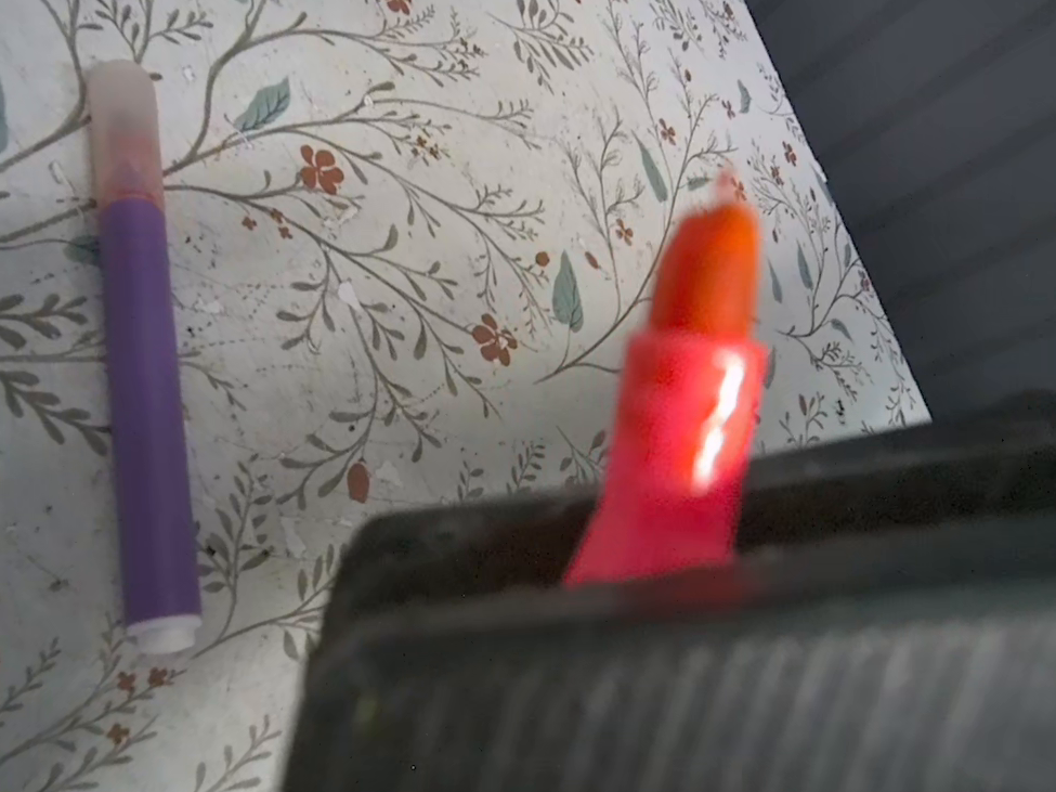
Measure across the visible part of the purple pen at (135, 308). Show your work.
Physical span: about 13.8 cm
Edges: (113, 61), (166, 653)
Span in pixels = sqrt((166 - 113)^2 + (653 - 61)^2) = 594 px
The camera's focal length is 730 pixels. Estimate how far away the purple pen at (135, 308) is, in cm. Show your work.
Depth = focal length * physical span / span in pixels = 730 * 13.8 / 594 = 17.0 cm
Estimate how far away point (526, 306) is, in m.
0.27
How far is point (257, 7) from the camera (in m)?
0.23
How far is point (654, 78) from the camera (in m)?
0.38
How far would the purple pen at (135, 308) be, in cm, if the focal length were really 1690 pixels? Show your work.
Depth = focal length * physical span / span in pixels = 1690 * 13.8 / 594 = 39.3 cm
